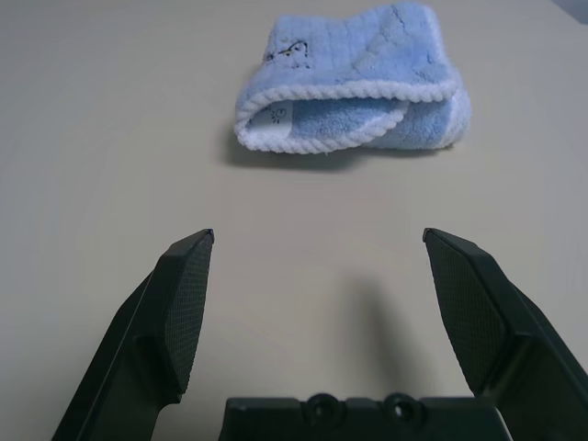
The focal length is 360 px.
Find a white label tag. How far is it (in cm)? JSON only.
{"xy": [272, 121], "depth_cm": 18.9}
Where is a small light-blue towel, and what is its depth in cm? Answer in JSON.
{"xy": [370, 80], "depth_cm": 17.4}
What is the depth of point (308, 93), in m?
0.172
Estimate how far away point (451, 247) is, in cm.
10.7
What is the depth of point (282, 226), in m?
0.184
